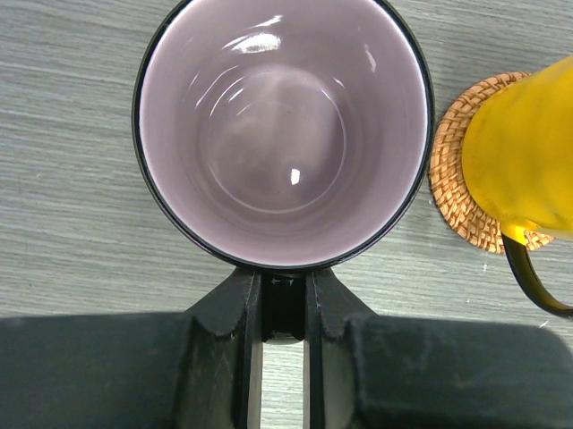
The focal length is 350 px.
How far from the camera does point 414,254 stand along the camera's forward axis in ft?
0.688

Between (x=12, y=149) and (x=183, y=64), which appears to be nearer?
(x=183, y=64)

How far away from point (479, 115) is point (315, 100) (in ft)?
0.346

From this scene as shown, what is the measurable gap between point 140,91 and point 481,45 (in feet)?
0.651

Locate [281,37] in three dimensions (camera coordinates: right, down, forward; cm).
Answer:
(-0.2, -6.0, 11.8)

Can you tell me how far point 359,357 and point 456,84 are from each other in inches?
8.13

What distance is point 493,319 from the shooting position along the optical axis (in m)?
0.219

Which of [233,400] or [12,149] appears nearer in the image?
[233,400]

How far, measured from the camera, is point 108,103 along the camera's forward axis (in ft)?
0.607

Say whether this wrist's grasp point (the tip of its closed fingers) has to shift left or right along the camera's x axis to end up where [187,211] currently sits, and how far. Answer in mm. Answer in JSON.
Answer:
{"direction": "left", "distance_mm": 28}

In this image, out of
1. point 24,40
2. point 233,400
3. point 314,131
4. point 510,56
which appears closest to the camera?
point 233,400

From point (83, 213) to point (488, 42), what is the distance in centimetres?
24.9

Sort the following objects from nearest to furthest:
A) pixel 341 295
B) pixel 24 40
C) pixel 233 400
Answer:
pixel 233 400
pixel 341 295
pixel 24 40

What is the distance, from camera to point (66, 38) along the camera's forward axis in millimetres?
180

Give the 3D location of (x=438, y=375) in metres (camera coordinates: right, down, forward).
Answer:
(0.014, 0.015, 0.031)

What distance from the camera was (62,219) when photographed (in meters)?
0.188

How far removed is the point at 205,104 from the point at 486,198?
0.150 metres

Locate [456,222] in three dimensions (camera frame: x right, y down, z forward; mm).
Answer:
(99, 4, 205)

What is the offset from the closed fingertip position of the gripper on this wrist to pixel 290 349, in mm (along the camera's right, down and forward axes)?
(4, 62, 58)

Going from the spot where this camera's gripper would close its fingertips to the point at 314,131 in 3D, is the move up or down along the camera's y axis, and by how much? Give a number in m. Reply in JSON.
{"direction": "up", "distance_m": 0.050}

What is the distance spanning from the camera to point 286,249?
11.3 cm

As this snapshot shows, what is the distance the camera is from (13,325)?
0.111ft

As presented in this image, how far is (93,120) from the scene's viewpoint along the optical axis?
0.185 meters

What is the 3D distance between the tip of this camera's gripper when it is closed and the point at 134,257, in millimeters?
93

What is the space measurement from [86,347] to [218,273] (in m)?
0.169

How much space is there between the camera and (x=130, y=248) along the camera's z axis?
193mm
